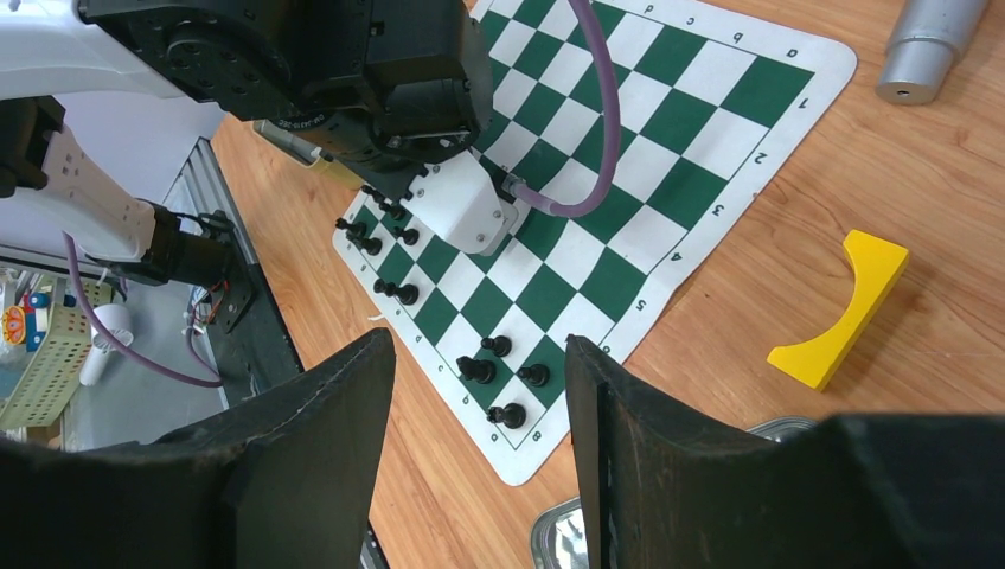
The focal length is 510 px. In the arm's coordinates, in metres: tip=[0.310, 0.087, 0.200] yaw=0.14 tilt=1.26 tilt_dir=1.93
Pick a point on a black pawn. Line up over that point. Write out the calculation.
Black pawn: pixel (511, 415)
Going straight down, the gripper lands at: (667, 393)
Gap right in the picture ≈ -0.104 m
Gap up in the picture ≈ -0.010 m
Picture right, in the arm's axes = (cos(yaw), sin(yaw)) = (cos(0.14), sin(0.14)) = (0.990, 0.140)
Picture up, in the arm's axes = (-sin(yaw), cos(yaw)) = (-0.140, 0.990)
Move = gap right × picture right + gap up × picture up = -0.104 × (0.990, 0.140) + (-0.010) × (-0.140, 0.990) = (-0.102, -0.024) m
Target = tip + move = (0.310, 0.087) + (-0.102, -0.024) = (0.208, 0.063) m
Length of the move = √((-0.102)² + (-0.024)²) = 0.105 m
Lined up to begin with (within 0.02 m)? 0.105 ≥ 0.02, so no
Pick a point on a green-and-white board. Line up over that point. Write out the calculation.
Green-and-white board: pixel (734, 80)
Going straight down, the gripper lands at: (667, 393)
Gap right in the picture ≈ 0.064 m
Gap up in the picture ≈ 0.187 m
Picture right, in the arm's axes = (cos(yaw), sin(yaw)) = (cos(0.14), sin(0.14)) = (0.990, 0.140)
Picture up, in the arm's axes = (-sin(yaw), cos(yaw)) = (-0.140, 0.990)
Move = gap right × picture right + gap up × picture up = 0.064 × (0.990, 0.140) + 0.187 × (-0.140, 0.990) = (0.037, 0.194) m
Target = tip + move = (0.310, 0.087) + (0.037, 0.194) = (0.347, 0.281) m
Length of the move = √(0.037² + 0.194²) = 0.197 m
Lined up to begin with (within 0.02 m)? 0.197 ≥ 0.02, so no
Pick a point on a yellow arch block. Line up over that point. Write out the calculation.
Yellow arch block: pixel (807, 360)
Going straight down, the gripper lands at: (667, 393)
Gap right in the picture ≈ 0.075 m
Gap up in the picture ≈ 0.008 m
Picture right, in the arm's axes = (cos(yaw), sin(yaw)) = (cos(0.14), sin(0.14)) = (0.990, 0.140)
Picture up, in the arm's axes = (-sin(yaw), cos(yaw)) = (-0.140, 0.990)
Move = gap right × picture right + gap up × picture up = 0.075 × (0.990, 0.140) + 0.008 × (-0.140, 0.990) = (0.073, 0.018) m
Target = tip + move = (0.310, 0.087) + (0.073, 0.018) = (0.383, 0.105) m
Length of the move = √(0.073² + 0.018²) = 0.075 m
Lined up to begin with (within 0.02 m)? 0.075 ≥ 0.02, so no
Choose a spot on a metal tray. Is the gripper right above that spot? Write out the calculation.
Metal tray: pixel (559, 532)
Going straight down, the gripper lands at: (667, 393)
Gap right in the picture ≈ -0.073 m
Gap up in the picture ≈ -0.080 m
Picture right, in the arm's axes = (cos(yaw), sin(yaw)) = (cos(0.14), sin(0.14)) = (0.990, 0.140)
Picture up, in the arm's axes = (-sin(yaw), cos(yaw)) = (-0.140, 0.990)
Move = gap right × picture right + gap up × picture up = -0.073 × (0.990, 0.140) + (-0.080) × (-0.140, 0.990) = (-0.061, -0.089) m
Target = tip + move = (0.310, 0.087) + (-0.061, -0.089) = (0.249, -0.002) m
Length of the move = √((-0.061)² + (-0.089)²) = 0.108 m
Lined up (within 0.02 m)? 0.108 ≥ 0.02, so no
